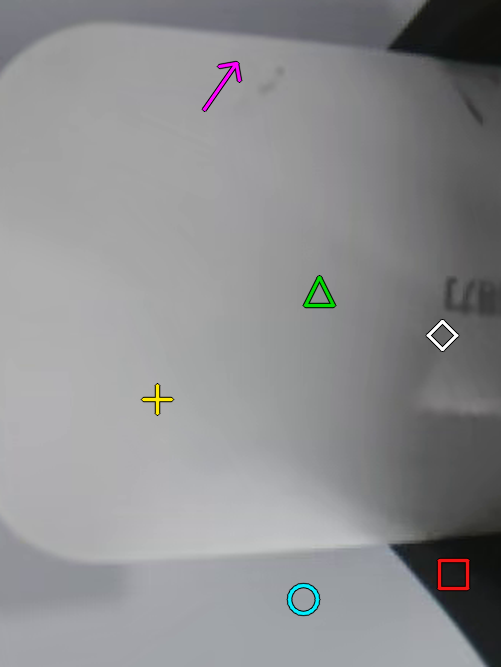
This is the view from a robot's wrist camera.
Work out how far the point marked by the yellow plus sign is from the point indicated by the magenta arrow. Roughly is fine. 39 mm
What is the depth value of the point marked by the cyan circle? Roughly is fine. 137 mm
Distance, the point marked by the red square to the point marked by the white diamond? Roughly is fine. 29 mm
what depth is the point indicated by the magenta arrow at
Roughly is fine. 84 mm
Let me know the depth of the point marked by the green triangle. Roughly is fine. 87 mm
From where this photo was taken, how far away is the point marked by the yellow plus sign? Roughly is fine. 86 mm
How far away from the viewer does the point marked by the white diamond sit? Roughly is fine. 91 mm
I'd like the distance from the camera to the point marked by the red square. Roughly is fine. 92 mm
